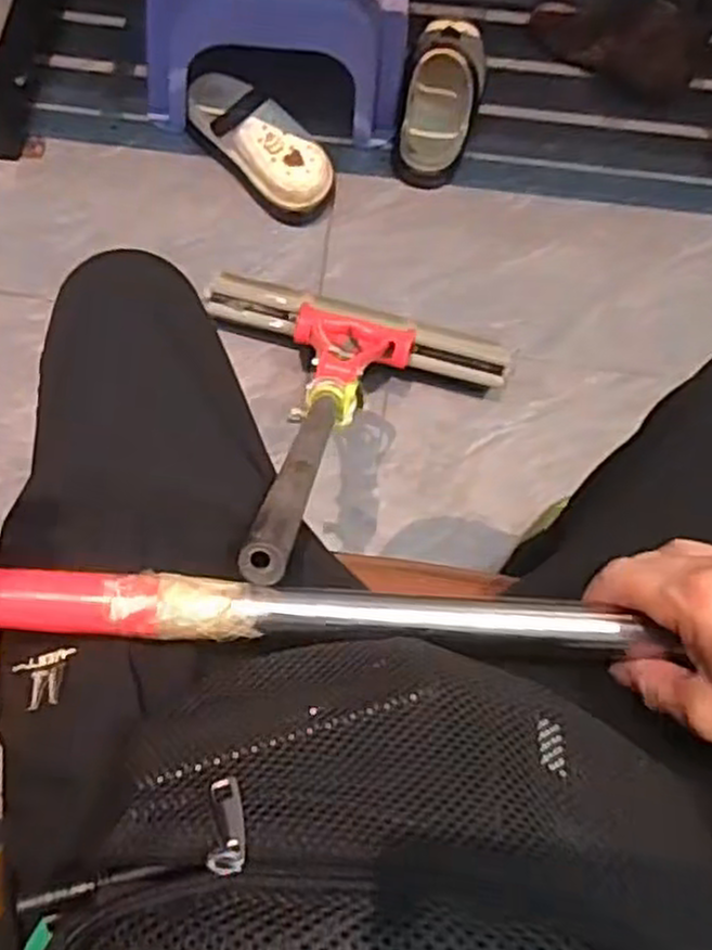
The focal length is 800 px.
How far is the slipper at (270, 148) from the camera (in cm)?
109.0
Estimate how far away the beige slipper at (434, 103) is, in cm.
112.2
